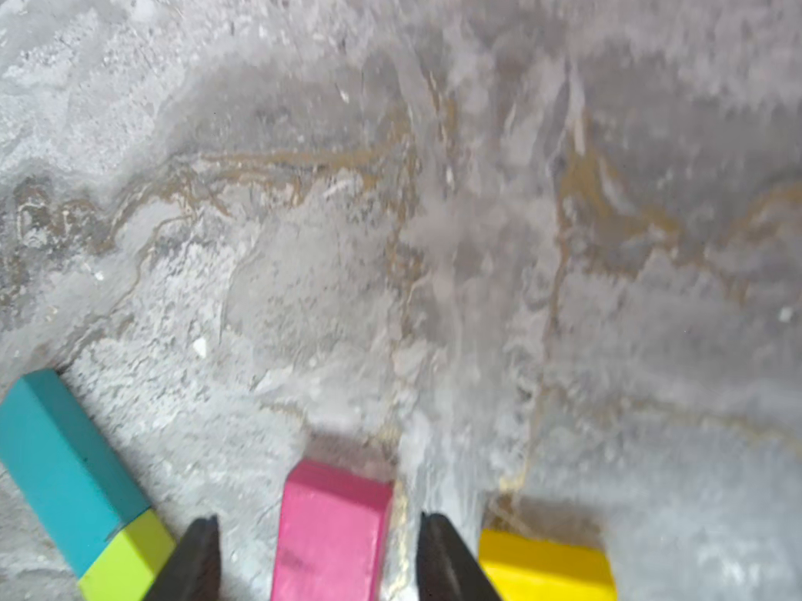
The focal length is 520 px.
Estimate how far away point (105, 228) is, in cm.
18.2
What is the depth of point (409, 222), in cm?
14.5
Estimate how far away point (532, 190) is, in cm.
13.3
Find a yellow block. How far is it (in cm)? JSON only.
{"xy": [555, 582], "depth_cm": 12.1}
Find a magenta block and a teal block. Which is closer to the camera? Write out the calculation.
Magenta block: at (334, 505), depth ≈ 14.0 cm
Teal block: at (72, 479), depth ≈ 17.1 cm
Compare the depths: 14.0 < 17.1
Closer: magenta block
